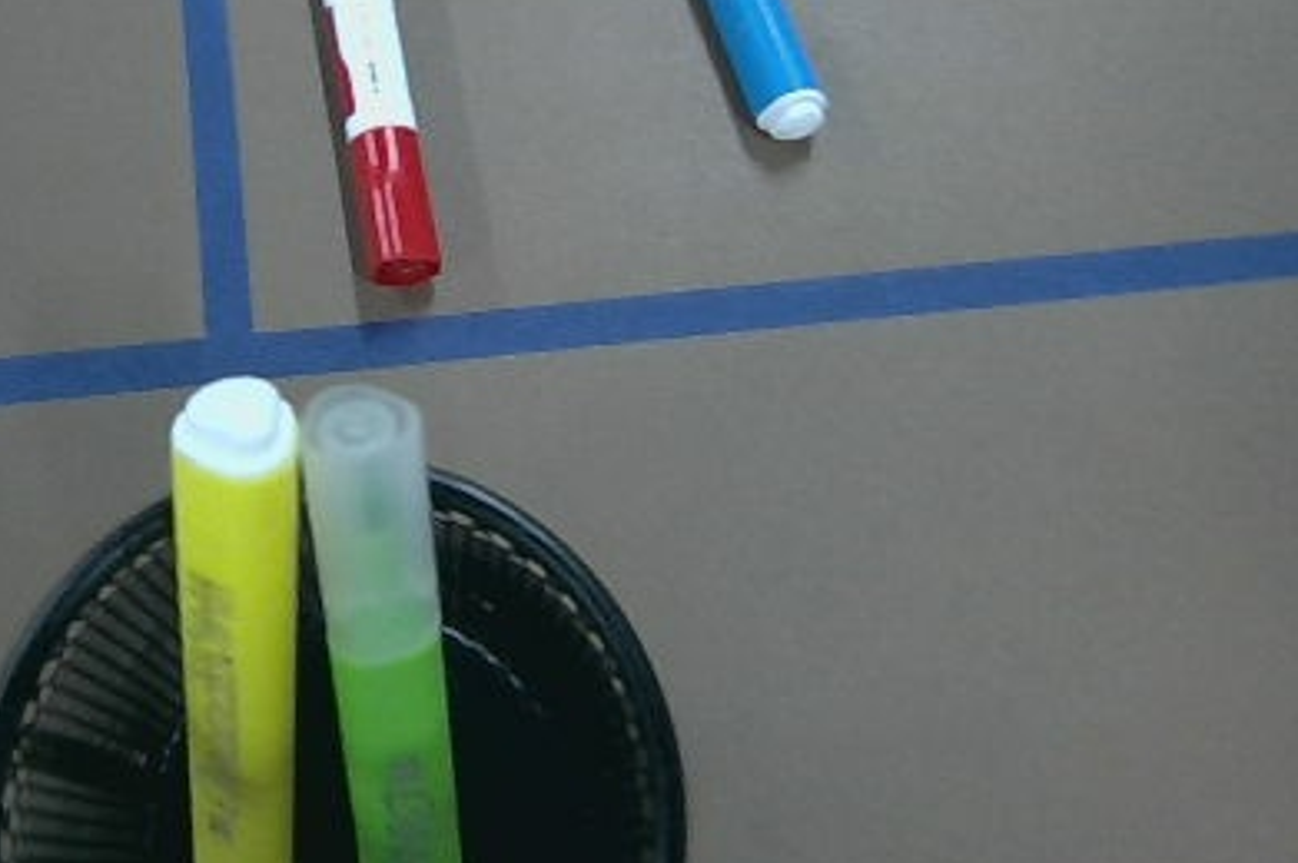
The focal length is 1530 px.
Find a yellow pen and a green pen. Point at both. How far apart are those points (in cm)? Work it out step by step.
Yellow pen: at (237, 429), depth ≈ 18.4 cm
Green pen: at (363, 436), depth ≈ 18.9 cm
Difference across the image ≈ 1.5 cm
Depth difference = 18.9 − 18.4 = 0.5 cm
Distance = √(difference across the image² + depth difference²) = √(1.5² + 0.5²) = 1.6 cm
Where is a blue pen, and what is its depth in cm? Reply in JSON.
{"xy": [781, 94], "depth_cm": 32.3}
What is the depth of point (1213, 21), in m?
0.344
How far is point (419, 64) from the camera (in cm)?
33.9
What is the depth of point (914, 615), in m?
0.294
